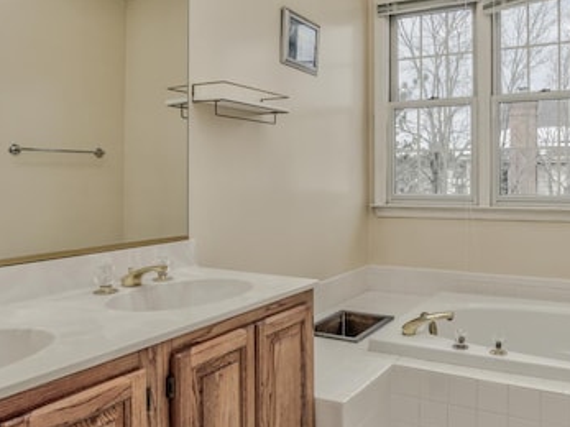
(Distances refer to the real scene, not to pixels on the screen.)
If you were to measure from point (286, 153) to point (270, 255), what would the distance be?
1.68 feet

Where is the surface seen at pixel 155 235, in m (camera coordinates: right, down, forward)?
(-0.44, 0.08, 1.90)

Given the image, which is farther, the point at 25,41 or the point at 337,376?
the point at 337,376

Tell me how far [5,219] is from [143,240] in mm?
446

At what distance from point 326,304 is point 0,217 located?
1745mm

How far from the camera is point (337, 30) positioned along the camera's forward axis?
9.55 ft

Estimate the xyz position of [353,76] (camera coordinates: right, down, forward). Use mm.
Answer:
(448, -878, 3109)

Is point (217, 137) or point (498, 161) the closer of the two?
point (217, 137)

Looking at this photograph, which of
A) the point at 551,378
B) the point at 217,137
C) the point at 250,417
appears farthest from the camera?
the point at 217,137

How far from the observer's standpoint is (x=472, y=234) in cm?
294

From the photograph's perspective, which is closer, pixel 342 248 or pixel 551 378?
pixel 551 378

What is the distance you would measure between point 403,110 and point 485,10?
2.62 feet

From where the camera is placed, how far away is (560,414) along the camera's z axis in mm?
1644

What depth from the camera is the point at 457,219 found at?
2.99 meters

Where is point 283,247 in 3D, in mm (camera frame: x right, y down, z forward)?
(8, 163, 2508)

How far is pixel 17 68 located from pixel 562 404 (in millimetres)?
2015

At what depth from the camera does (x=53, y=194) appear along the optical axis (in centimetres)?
161

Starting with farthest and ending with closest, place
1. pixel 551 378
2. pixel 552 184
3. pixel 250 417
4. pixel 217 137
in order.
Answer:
pixel 552 184, pixel 217 137, pixel 551 378, pixel 250 417

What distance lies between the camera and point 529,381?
1.74 m

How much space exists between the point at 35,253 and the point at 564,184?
254 cm

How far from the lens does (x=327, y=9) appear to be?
9.21 feet

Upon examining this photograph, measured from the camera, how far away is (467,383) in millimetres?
1830

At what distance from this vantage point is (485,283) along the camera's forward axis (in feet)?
9.47
